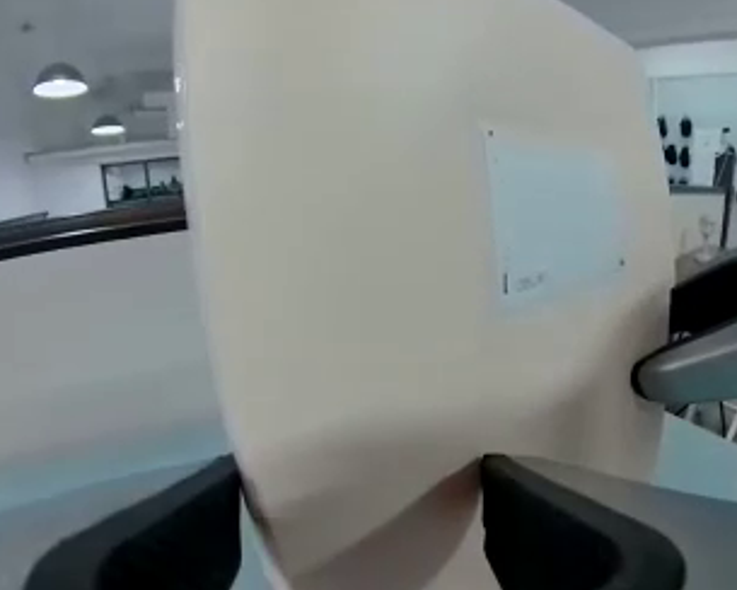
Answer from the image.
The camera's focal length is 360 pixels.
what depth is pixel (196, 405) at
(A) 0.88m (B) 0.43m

(B)

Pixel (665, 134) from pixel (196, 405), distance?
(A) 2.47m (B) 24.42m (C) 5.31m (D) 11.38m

(C)

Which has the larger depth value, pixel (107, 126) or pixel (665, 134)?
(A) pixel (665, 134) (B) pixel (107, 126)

(B)

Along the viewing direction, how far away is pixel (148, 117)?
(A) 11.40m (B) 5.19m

(B)

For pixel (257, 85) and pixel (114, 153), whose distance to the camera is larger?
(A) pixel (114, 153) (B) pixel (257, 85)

(A)

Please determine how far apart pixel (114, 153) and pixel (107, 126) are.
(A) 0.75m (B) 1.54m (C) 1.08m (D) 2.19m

(C)

